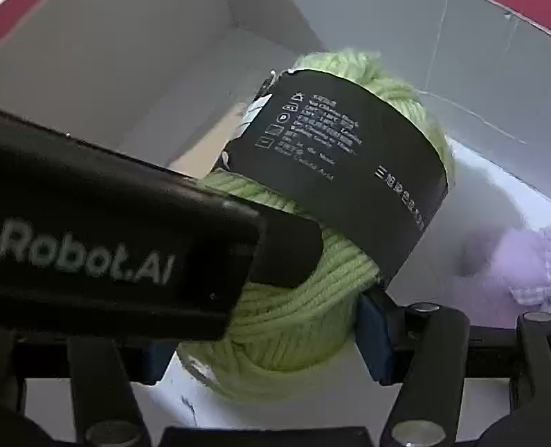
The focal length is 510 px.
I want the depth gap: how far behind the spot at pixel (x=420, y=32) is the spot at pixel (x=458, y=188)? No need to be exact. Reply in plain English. Estimated 4 centimeters.
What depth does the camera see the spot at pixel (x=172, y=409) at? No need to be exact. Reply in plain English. 21 centimeters from the camera.
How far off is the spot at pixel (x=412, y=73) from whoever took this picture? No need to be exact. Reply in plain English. I'd say 21 centimeters.
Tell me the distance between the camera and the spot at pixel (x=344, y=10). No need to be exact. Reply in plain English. 21 centimeters, roughly.
